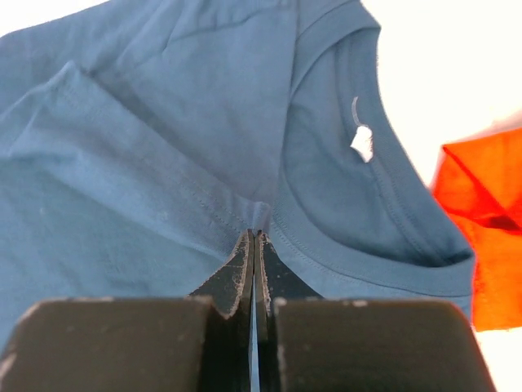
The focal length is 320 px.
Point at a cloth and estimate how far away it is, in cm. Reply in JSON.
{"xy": [477, 188], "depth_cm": 19.4}
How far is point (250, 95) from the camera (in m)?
0.216
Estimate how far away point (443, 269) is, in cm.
18.7
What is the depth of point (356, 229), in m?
0.208
